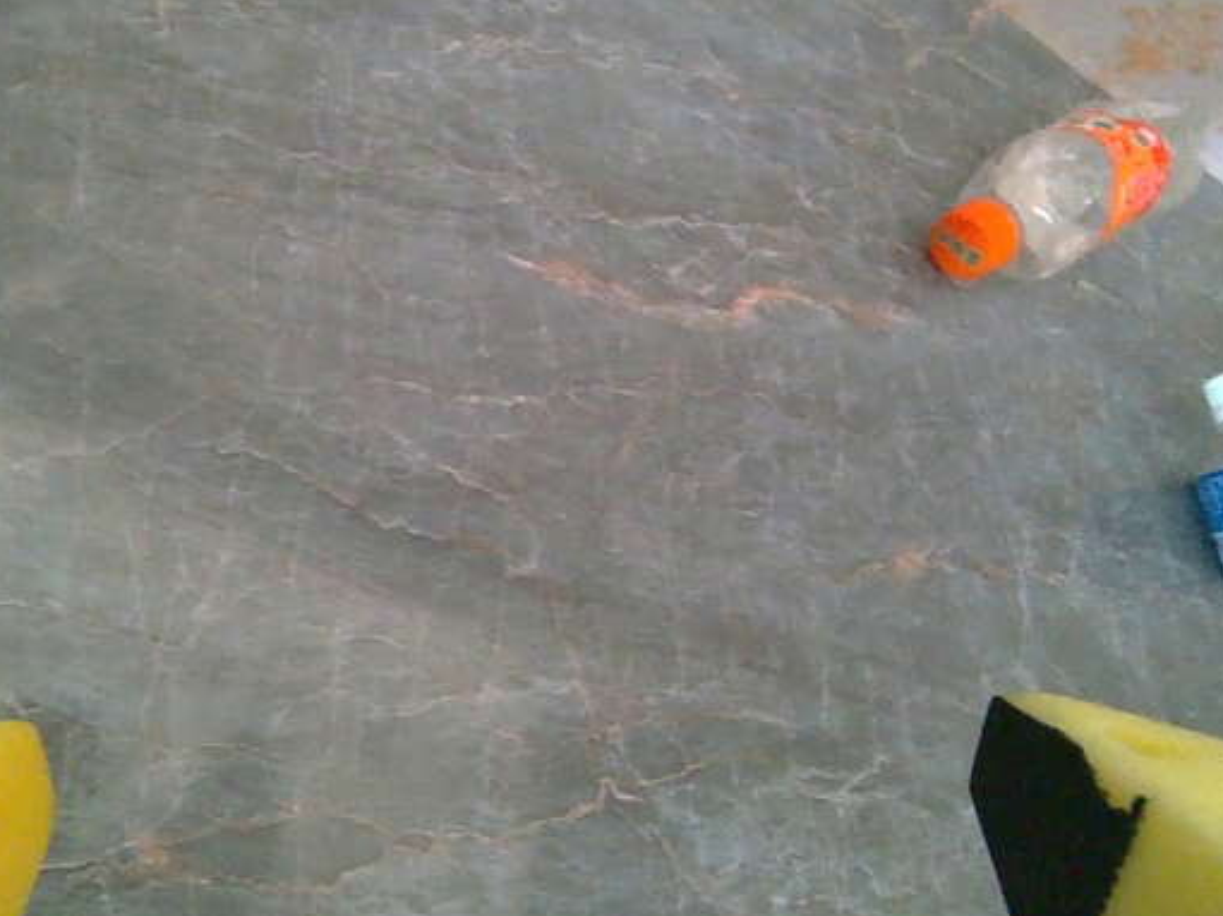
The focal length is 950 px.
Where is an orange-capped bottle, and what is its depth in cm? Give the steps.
Position in the image: (1109, 166)
Edge pixels: (1030, 134), (1093, 245)
Span in pixels = √((1093 - 1030)² + (245 - 134)²) = 128 px
True span ≈ 5.5 cm
Distance from the camera = focal length · true span / span in pixels = 950 · 5.5 / 128 = 40.8 cm
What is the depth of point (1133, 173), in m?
0.403
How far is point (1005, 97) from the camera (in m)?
0.483
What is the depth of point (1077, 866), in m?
0.077
